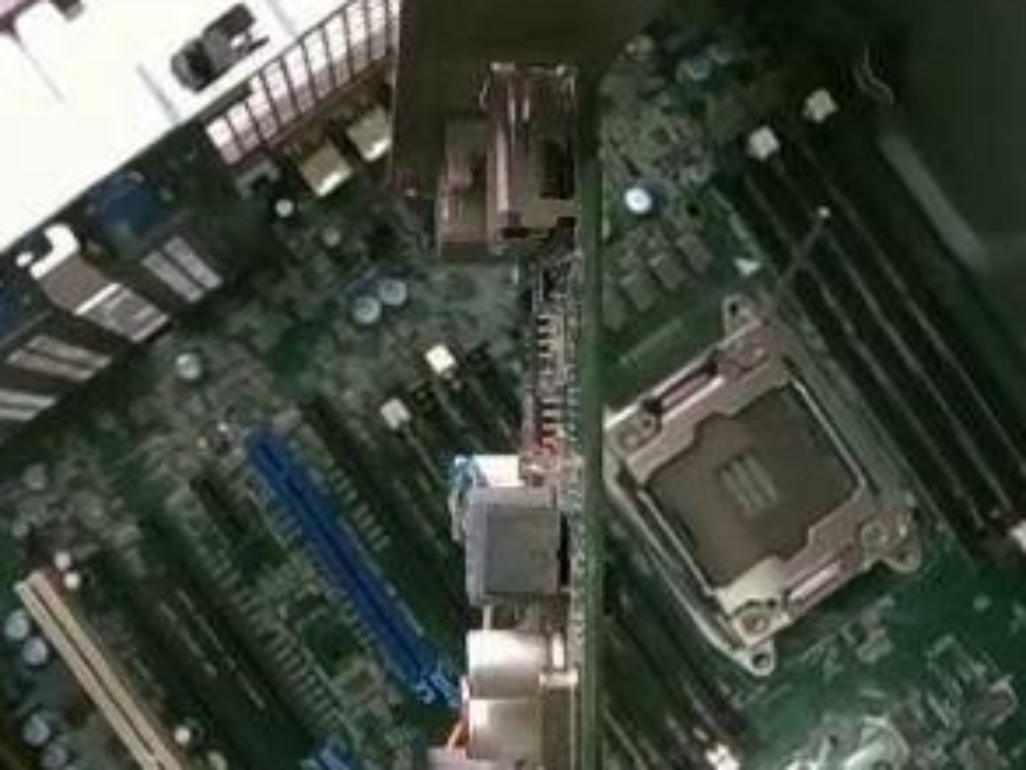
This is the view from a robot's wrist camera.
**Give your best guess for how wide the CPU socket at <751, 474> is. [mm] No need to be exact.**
75 mm

